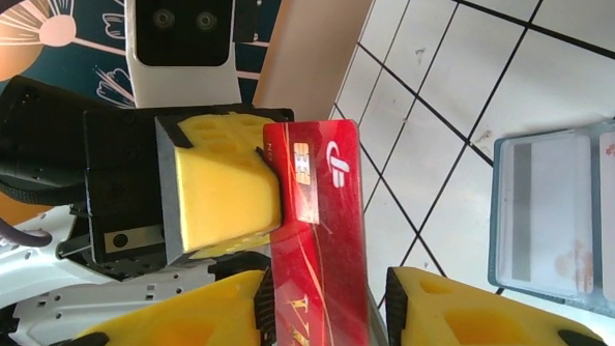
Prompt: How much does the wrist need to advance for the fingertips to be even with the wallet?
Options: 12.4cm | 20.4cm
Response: 12.4cm

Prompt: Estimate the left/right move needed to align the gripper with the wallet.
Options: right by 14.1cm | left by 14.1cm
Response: right by 14.1cm

